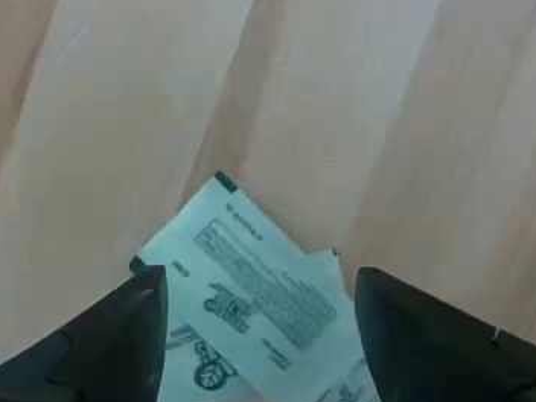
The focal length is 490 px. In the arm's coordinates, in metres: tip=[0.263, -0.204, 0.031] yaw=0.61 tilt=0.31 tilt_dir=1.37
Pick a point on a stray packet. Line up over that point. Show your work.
Stray packet: pixel (264, 303)
Where the gripper would land: (238, 263)
Offset right in the picture ~ 0.007 m
Offset up in the picture ~ -0.011 m
Picture right, in the arm's axes = (cos(yaw), sin(yaw)) = (cos(0.61), sin(0.61)) = (0.820, 0.573)
Picture up, in the arm's axes = (-sin(yaw), cos(yaw)) = (-0.573, 0.820)
Move = offset right * picture right + offset up * picture up = 0.007 * (0.820, 0.573) + (-0.011) * (-0.573, 0.820) = (0.012, -0.005) m
New position = tip + move = (0.263, -0.204) + (0.012, -0.005) = (0.275, -0.209) m
Distance to move = sqrt(0.012**2 + (-0.005)**2) = 0.013 m
Already lined up (within 0.02 m)? 0.013 < 0.02, so yes
